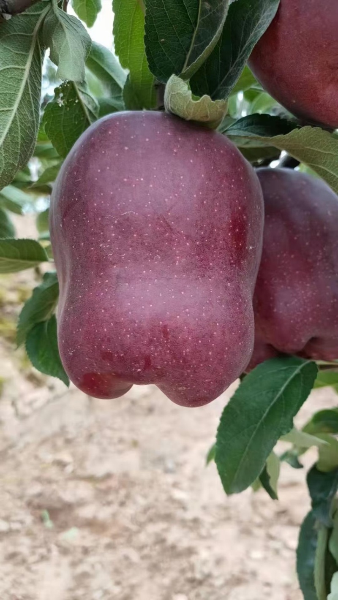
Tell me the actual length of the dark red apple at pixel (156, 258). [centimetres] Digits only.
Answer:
8.7
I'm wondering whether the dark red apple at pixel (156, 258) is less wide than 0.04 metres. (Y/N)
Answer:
N
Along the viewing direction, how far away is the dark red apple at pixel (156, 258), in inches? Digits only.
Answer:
10.1
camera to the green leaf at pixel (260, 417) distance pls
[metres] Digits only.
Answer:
0.347
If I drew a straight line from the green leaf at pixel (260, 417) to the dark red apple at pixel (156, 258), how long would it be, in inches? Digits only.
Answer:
4.5
